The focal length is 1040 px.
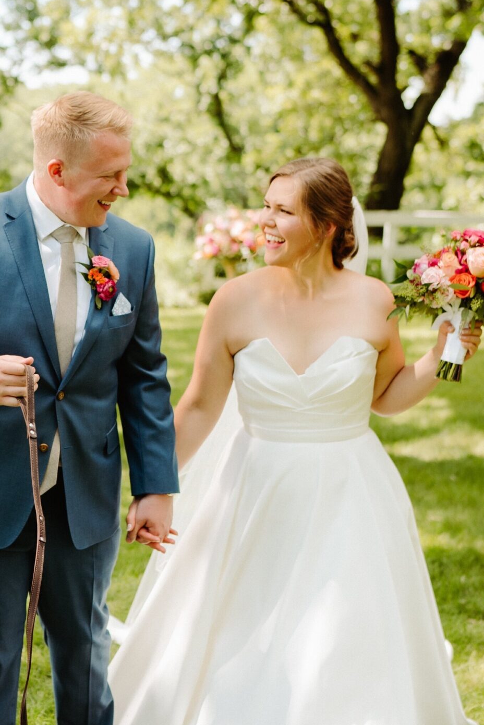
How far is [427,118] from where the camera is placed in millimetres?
19962

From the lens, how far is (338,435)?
3650mm

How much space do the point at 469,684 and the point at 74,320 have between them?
2640 millimetres

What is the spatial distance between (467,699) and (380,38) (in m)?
16.4

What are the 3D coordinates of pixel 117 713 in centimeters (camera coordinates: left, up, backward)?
(46, -130, -380)

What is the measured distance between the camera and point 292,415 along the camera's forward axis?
3632mm

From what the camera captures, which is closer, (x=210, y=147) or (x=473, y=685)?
(x=473, y=685)

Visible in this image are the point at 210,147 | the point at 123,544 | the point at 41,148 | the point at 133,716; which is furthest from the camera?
the point at 210,147

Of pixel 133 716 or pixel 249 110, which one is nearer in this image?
pixel 133 716

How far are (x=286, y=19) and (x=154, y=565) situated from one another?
18.3 m

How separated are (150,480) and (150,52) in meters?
19.5

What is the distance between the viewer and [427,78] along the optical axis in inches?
789

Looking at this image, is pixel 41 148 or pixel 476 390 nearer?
pixel 41 148

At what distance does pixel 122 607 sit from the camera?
5331mm

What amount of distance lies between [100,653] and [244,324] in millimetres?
1235

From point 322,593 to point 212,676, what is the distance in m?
0.50

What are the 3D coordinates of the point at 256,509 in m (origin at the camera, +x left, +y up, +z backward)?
(-0.05, -0.51, -3.58)

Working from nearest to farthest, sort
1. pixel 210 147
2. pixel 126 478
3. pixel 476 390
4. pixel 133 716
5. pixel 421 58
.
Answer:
pixel 133 716
pixel 126 478
pixel 476 390
pixel 421 58
pixel 210 147

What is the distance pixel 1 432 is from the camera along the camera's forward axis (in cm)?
292

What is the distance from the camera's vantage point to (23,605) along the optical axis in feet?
10.2

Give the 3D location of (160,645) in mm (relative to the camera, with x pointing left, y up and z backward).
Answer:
(301, -1045, -3795)

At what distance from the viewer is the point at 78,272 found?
9.85 feet

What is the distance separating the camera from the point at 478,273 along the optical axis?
143 inches
